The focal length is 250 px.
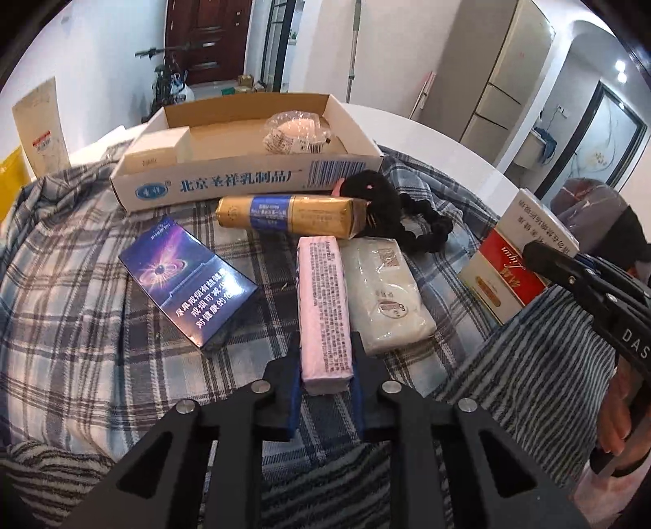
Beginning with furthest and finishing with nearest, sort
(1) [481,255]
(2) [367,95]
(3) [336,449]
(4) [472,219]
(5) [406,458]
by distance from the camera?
(2) [367,95] → (4) [472,219] → (1) [481,255] → (3) [336,449] → (5) [406,458]

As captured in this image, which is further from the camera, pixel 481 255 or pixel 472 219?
pixel 472 219

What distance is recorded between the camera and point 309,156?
18.3 centimetres

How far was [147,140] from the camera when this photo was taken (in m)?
0.153

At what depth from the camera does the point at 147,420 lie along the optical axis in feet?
0.316

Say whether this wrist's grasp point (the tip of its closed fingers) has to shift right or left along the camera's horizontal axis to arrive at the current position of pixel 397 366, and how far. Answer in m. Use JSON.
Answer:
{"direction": "right", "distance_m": 0.046}

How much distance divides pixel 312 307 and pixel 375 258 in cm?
7.7

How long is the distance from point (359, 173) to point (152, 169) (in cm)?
16.9

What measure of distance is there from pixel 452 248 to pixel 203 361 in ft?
0.716

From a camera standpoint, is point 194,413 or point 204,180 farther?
point 204,180

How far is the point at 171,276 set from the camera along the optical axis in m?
0.130

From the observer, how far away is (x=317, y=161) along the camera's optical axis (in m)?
0.189

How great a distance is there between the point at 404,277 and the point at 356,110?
43.5cm

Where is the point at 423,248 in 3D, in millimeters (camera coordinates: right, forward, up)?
(77, 186, 20)

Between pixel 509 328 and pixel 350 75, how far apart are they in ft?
5.008

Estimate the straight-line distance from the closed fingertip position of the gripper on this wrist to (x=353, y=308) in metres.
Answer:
0.025

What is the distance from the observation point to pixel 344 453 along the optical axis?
108 mm

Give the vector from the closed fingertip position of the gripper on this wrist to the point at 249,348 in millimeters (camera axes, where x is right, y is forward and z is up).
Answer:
(-44, 7, -8)

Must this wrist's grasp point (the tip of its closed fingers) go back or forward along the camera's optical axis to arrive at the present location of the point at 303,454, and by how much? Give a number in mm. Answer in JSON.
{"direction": "back", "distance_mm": 23}

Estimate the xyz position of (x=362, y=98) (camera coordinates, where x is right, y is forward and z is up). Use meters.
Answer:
(0.241, 1.313, 1.138)

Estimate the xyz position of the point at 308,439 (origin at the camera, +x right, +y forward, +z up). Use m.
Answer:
(-0.009, 0.113, -0.089)

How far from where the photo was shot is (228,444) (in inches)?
2.02

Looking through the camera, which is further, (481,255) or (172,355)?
(481,255)

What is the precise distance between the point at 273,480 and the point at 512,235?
204 millimetres

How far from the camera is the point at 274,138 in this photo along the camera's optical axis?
20.6 centimetres

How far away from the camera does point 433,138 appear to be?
1.433 ft

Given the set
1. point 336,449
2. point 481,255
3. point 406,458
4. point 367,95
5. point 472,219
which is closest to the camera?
point 406,458
